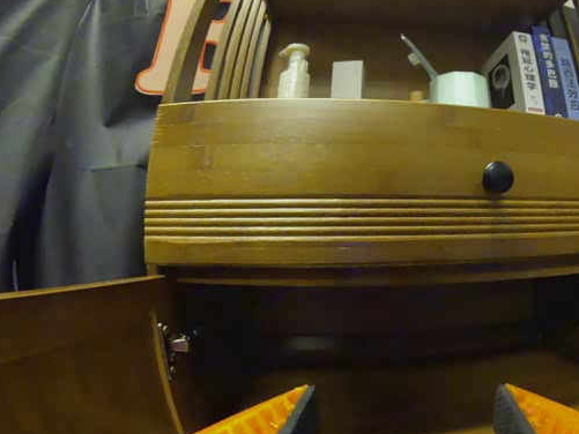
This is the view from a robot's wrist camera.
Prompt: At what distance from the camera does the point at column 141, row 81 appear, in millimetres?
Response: Looks like 649 millimetres.

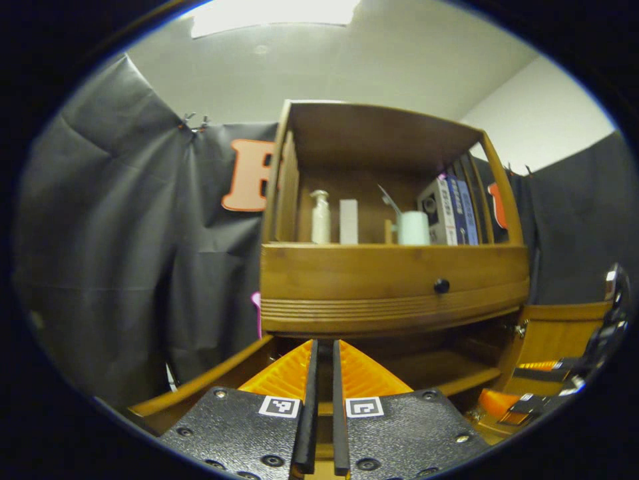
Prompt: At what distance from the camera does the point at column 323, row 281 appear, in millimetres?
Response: Looks like 224 millimetres.

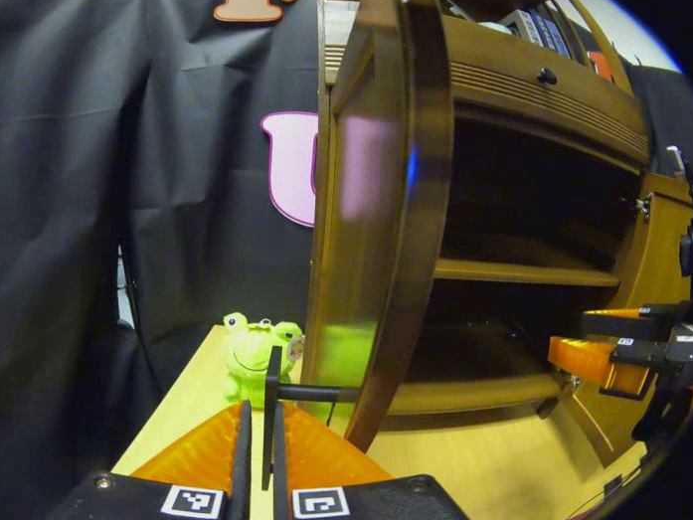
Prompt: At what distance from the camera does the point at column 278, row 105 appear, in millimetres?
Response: Looks like 501 millimetres.

